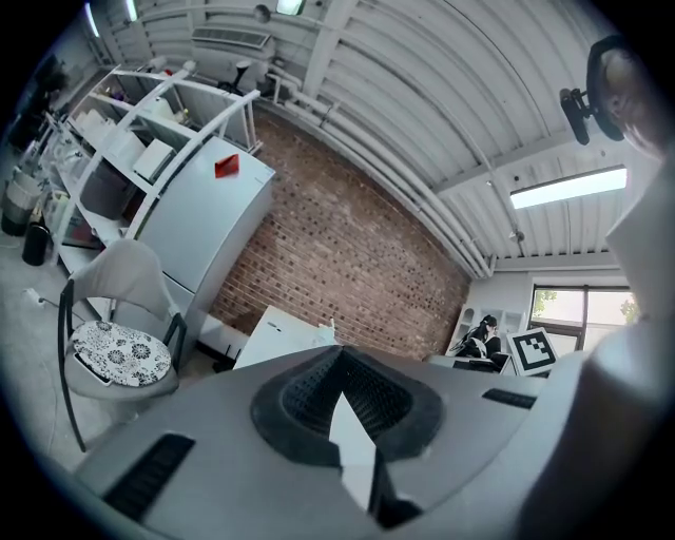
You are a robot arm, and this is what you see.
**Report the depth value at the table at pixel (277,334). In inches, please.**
~29.8 in.

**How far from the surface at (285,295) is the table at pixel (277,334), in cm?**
~73.9 cm.

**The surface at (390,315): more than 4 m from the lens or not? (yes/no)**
No.

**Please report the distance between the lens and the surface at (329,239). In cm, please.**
~163.7 cm.

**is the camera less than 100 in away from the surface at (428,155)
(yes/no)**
Yes.

